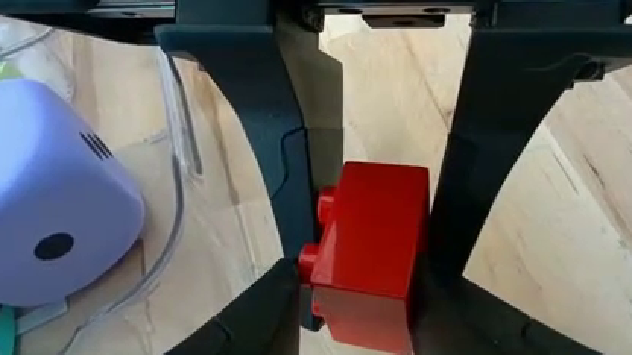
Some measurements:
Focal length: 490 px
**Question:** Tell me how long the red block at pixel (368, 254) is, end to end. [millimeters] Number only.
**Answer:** 42

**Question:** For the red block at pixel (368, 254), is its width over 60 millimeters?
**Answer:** No

